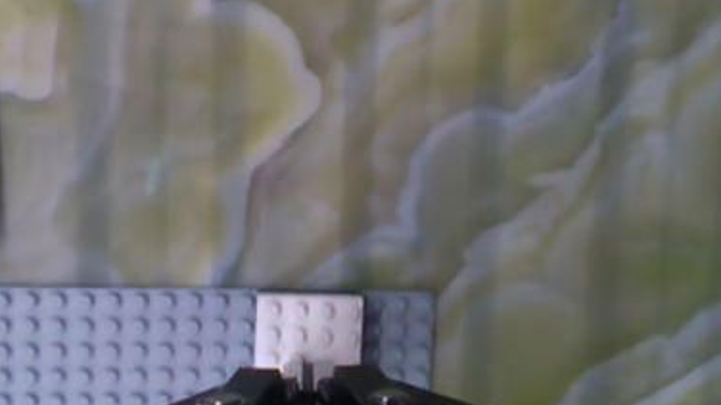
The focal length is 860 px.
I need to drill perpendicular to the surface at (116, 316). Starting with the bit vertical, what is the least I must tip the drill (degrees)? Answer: 3
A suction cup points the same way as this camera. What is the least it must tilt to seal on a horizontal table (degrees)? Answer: 15
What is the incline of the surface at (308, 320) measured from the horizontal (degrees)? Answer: 4
